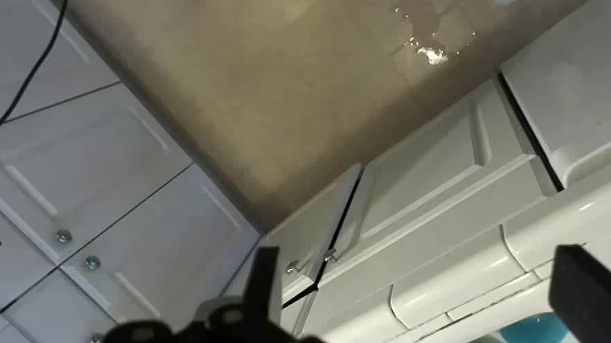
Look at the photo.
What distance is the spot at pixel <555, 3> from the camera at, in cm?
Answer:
Somewhere near 124.6 cm.
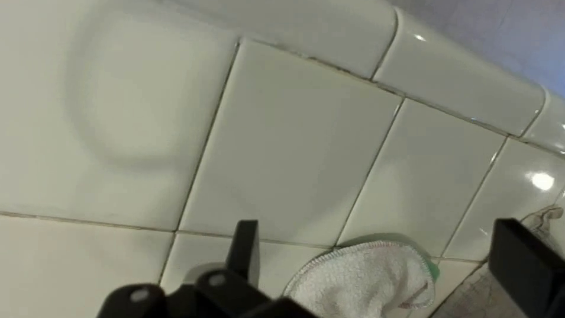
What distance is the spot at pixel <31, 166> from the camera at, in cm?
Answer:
Somewhere near 20.1 cm.
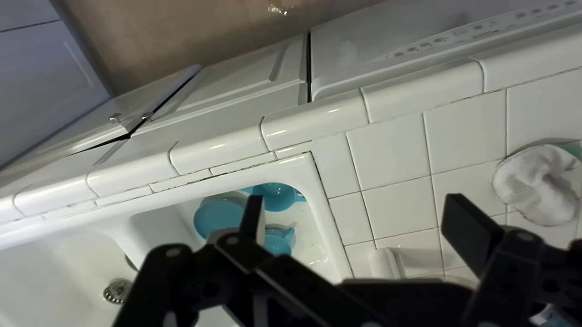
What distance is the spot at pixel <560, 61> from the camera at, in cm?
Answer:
Somewhere near 42.9 cm.
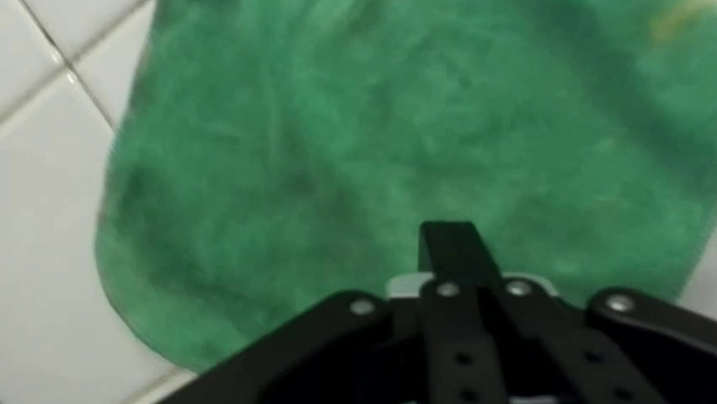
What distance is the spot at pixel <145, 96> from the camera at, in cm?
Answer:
Somewhere near 21.6 cm.
